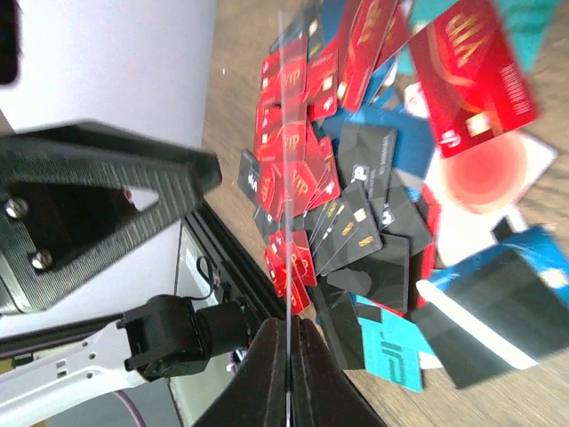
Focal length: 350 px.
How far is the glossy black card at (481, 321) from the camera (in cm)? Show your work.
Actual span ≈ 8.2 cm
Edge pixels: (429, 341), (554, 296)
Apparent span = √((554 - 429)² + (341 - 296)²) = 133 px
Distance = focal length · actual span / apparent span = 350 · 8.2 / 133 = 21.6 cm
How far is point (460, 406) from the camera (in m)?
0.224
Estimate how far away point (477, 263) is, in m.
0.205
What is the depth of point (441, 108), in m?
0.214
